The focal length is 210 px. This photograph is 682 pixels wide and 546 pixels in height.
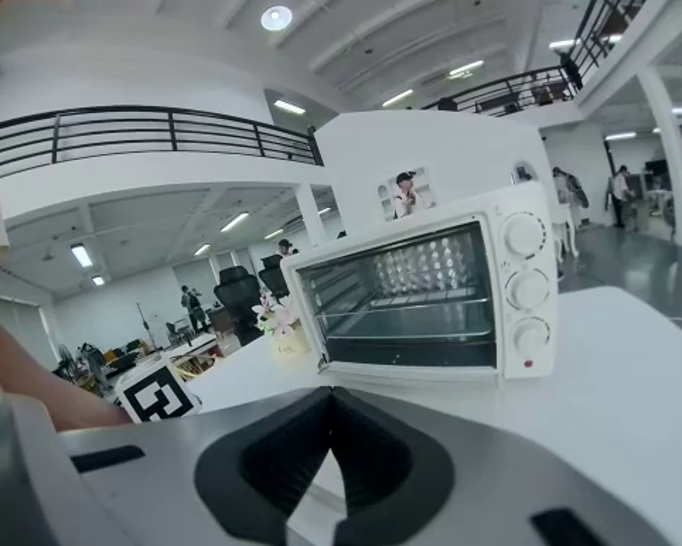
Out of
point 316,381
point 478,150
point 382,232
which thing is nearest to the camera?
point 382,232

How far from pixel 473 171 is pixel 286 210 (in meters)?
4.79

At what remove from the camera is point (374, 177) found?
3927 millimetres

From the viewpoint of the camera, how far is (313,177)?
4.14 m

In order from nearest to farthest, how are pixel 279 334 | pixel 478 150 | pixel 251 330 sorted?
pixel 279 334, pixel 251 330, pixel 478 150

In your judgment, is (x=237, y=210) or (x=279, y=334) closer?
(x=279, y=334)

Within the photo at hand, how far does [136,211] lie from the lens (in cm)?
238.3

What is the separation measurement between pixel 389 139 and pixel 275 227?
16.087ft

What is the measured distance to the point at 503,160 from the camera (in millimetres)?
2757

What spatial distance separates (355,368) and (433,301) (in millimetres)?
233

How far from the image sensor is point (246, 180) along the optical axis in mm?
2932

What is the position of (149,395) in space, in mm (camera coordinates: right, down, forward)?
(-176, 111, 136)

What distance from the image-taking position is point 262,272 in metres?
2.58

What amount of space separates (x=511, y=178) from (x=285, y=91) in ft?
17.40

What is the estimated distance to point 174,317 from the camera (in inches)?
227.46

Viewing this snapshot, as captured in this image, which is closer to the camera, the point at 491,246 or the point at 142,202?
the point at 491,246

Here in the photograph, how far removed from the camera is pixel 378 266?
22.62 inches

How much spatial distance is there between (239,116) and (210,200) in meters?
1.70

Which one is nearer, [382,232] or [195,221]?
[382,232]

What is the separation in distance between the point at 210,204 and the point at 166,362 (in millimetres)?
4076

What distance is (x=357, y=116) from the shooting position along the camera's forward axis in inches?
147.55

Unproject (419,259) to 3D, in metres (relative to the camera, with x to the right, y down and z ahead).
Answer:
(0.190, -0.034, 0.504)

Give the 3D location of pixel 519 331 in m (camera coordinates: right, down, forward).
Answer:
(0.224, 0.070, 0.219)
